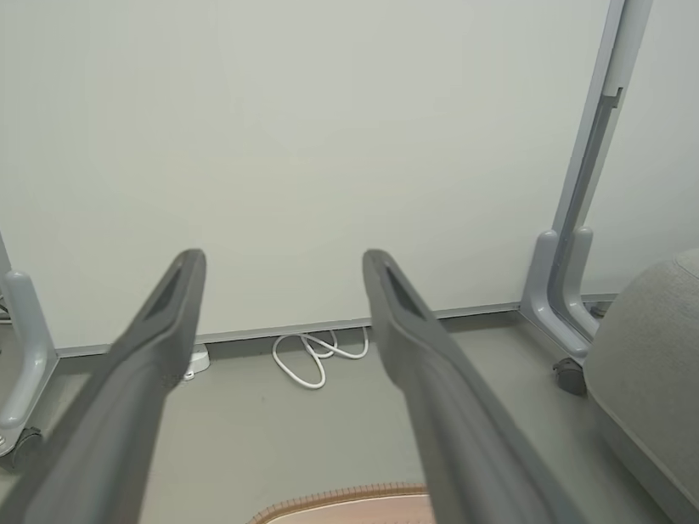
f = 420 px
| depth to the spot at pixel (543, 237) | 85 centimetres |
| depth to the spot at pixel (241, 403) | 74 centimetres |
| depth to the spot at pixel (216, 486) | 60 centimetres |
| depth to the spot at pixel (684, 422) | 52 centimetres |
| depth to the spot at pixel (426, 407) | 7 centimetres |
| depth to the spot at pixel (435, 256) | 81 centimetres |
